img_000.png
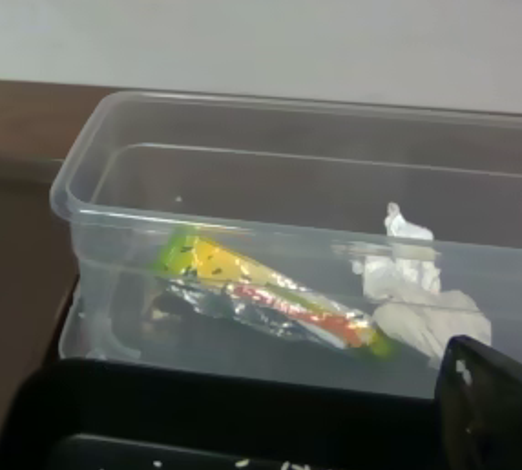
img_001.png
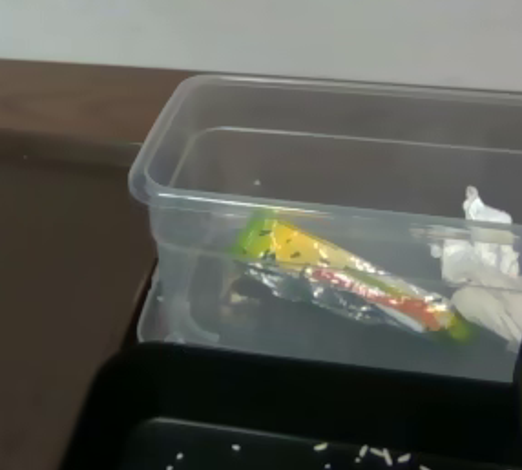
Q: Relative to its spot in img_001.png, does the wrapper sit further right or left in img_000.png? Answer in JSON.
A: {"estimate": "left"}
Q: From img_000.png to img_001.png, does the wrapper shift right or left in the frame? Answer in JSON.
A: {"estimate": "right"}
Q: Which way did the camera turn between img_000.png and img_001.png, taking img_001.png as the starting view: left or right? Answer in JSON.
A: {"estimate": "right"}
